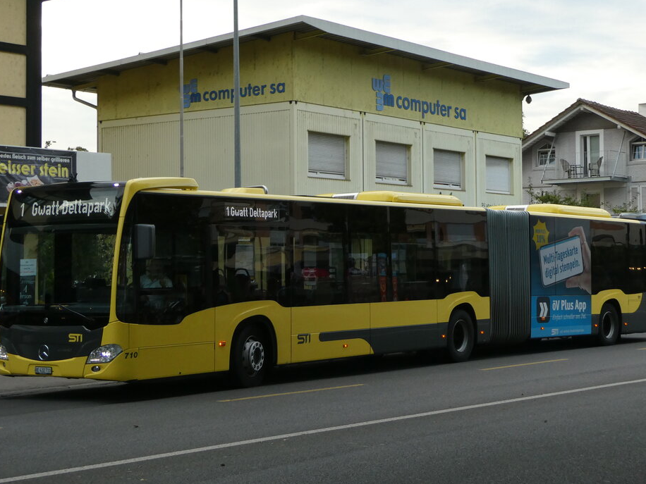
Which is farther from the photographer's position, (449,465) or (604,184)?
(604,184)

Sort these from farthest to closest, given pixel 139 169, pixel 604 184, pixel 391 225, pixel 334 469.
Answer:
pixel 604 184 > pixel 139 169 > pixel 391 225 > pixel 334 469

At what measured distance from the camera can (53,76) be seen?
112 ft

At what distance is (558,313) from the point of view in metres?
21.3

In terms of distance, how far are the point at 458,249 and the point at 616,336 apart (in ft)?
21.3

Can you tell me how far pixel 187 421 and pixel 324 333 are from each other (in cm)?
507

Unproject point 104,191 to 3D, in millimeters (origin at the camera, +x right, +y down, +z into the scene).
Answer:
(-2831, -659, 13056)

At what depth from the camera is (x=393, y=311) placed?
17.1 metres

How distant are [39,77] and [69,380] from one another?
33.7ft

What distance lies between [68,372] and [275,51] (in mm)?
17108

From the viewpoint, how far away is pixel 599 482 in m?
7.48

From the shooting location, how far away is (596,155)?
52.4m

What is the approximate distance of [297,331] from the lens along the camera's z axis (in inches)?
600

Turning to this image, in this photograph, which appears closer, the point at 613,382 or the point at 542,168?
the point at 613,382

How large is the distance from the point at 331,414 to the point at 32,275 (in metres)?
4.71

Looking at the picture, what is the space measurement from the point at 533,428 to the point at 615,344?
45.8 feet

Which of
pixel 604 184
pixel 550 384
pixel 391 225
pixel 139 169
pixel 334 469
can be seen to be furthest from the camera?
pixel 604 184

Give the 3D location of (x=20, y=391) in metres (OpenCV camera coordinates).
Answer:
(-4.30, 2.12, 14.39)

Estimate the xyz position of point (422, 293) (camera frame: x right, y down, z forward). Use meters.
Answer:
(1.75, 0.91, 17.79)

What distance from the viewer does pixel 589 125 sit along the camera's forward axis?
52.5m

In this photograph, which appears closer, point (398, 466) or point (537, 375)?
point (398, 466)

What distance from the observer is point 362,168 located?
98.4 ft

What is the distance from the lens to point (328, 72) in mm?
28921
